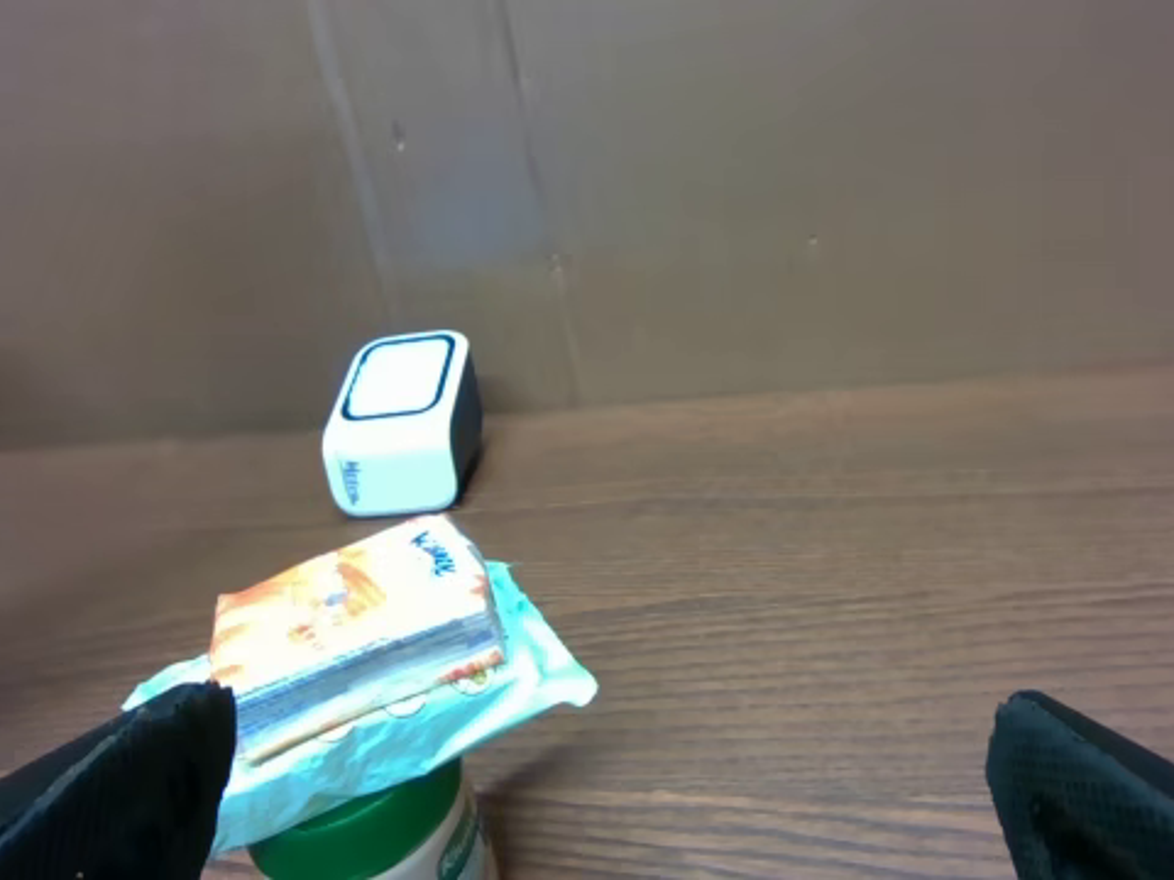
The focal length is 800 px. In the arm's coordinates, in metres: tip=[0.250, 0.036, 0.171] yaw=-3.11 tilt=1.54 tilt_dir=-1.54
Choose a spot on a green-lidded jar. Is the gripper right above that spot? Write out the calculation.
Green-lidded jar: pixel (402, 834)
Where the gripper would land: below the picture
Error right in the picture: about -0.078 m
Error up in the picture: about 0.077 m
Picture right, in the arm's axes = (cos(yaw), sin(yaw)) = (cos(-3.11), sin(-3.11)) = (-1.000, -0.032)
Picture up, in the arm's axes = (-sin(yaw), cos(yaw)) = (0.032, -1.000)
Move = error right * picture right + error up * picture up = -0.078 * (-1.000, -0.032) + 0.077 * (0.032, -1.000) = (0.080, -0.075) m
Target = tip + move = (0.250, 0.036) + (0.080, -0.075) = (0.330, -0.039) m
Distance to move = sqrt(0.080^2 + (-0.075)^2) = 0.110 m
Lined up (within 0.02 m)? 0.110 >= 0.02, so no
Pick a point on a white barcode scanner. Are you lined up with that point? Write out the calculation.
White barcode scanner: pixel (402, 438)
Where the gripper would land: below the picture
Error right in the picture: about -0.160 m
Error up in the picture: about 0.384 m
Picture right, in the arm's axes = (cos(yaw), sin(yaw)) = (cos(-3.11), sin(-3.11)) = (-1.000, -0.032)
Picture up, in the arm's axes = (-sin(yaw), cos(yaw)) = (0.032, -1.000)
Move = error right * picture right + error up * picture up = -0.160 * (-1.000, -0.032) + 0.384 * (0.032, -1.000) = (0.172, -0.379) m
Target = tip + move = (0.250, 0.036) + (0.172, -0.379) = (0.422, -0.343) m
Distance to move = sqrt(0.172^2 + (-0.379)^2) = 0.416 m
Lined up (within 0.02 m)? 0.416 >= 0.02, so no
